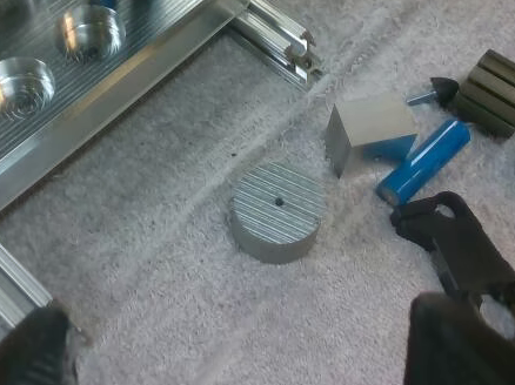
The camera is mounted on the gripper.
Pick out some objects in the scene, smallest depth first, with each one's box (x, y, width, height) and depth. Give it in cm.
1. metal plate with holes: [230, 163, 96, 101], 38.2 cm
2. silver metal cube: [326, 93, 91, 84], 39.9 cm
3. blue cylinder: [376, 119, 94, 88], 40.6 cm
4. black cone tipped bolt: [407, 77, 53, 31], 43.9 cm

